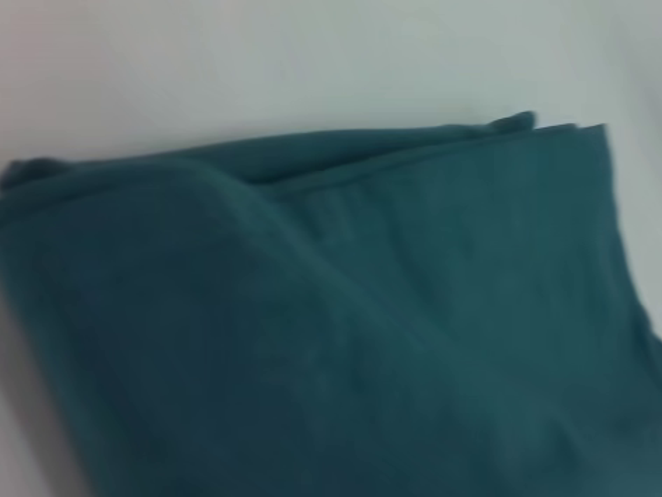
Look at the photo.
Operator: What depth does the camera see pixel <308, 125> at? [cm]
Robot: 31.9 cm.
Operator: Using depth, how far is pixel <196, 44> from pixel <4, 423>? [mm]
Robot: 147 mm.
